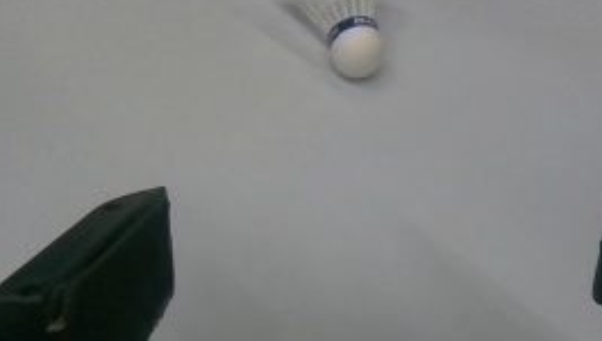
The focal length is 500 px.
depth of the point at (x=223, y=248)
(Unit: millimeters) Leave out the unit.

176

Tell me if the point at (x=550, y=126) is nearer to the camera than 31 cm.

Yes.

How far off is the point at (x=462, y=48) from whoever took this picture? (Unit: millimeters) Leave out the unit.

267

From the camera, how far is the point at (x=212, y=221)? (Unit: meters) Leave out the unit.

0.183

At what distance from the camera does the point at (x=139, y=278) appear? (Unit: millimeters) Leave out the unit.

77

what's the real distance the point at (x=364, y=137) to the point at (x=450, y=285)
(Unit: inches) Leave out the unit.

3.0

